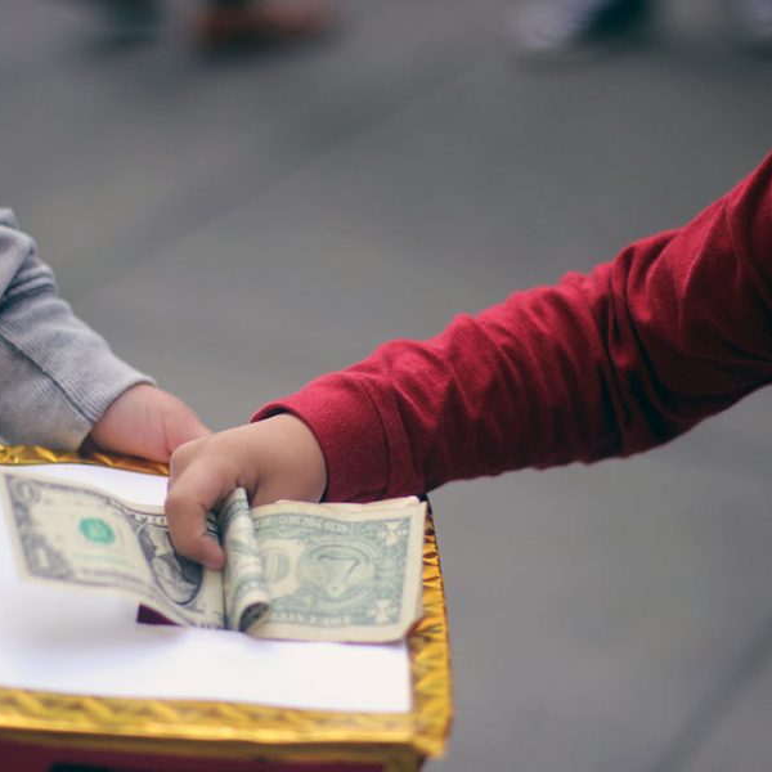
**Question:** How long is the one dollar bill at <257, 552> physically (mm)? Just the number.
**Answer:** 150

**Question:** How far does the one dollar bill at <257, 552> lie from the point of view of this shot (mm)? Just the number.
**Answer:** 742

